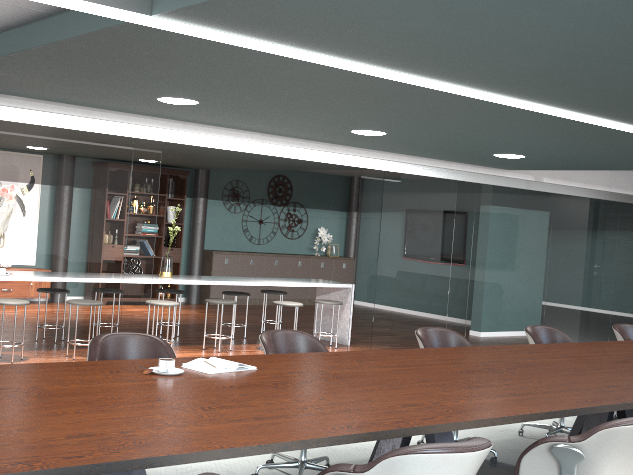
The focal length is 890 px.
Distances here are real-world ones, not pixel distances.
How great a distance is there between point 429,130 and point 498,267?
3513mm

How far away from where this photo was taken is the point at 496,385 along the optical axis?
397cm

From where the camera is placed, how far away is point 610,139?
18.8 feet

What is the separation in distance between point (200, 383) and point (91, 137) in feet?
10.5

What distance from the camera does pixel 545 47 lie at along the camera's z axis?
10.3ft

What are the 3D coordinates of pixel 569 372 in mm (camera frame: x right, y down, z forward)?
(1273, 681, 4566)

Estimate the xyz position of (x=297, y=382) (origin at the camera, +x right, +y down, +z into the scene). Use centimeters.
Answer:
(-8, 59, 362)

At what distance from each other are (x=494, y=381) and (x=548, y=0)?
2.04m

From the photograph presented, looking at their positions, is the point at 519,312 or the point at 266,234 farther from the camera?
the point at 266,234

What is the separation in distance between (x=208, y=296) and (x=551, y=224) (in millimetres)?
5690

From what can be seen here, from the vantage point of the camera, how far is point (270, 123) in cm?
620

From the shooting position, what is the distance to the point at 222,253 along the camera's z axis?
44.2 feet

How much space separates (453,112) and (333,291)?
5.59m

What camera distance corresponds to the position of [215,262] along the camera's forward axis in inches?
528

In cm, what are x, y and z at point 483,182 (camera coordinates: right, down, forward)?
(164, -54, 886)

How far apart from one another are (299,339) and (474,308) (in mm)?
4364

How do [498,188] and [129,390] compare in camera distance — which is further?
[498,188]

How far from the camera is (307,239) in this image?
594 inches

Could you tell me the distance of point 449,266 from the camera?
864cm

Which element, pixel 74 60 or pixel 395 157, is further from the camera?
pixel 395 157

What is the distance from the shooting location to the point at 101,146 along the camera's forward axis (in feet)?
20.3

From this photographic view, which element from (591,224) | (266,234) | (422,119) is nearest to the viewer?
(422,119)

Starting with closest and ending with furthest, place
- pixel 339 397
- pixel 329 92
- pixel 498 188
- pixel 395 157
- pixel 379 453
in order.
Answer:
pixel 339 397 → pixel 379 453 → pixel 329 92 → pixel 395 157 → pixel 498 188
